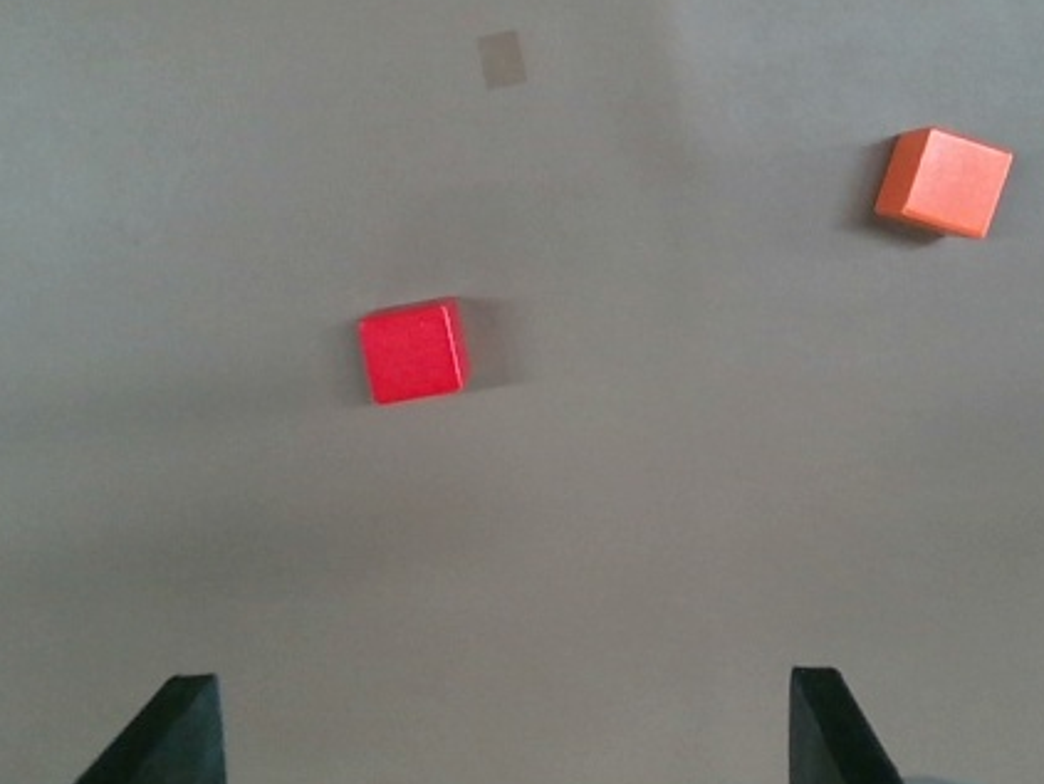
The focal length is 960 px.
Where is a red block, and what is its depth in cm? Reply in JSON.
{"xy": [411, 347], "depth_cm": 52.2}
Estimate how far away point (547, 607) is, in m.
0.592
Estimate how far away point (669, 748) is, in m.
0.607
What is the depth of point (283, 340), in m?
0.566
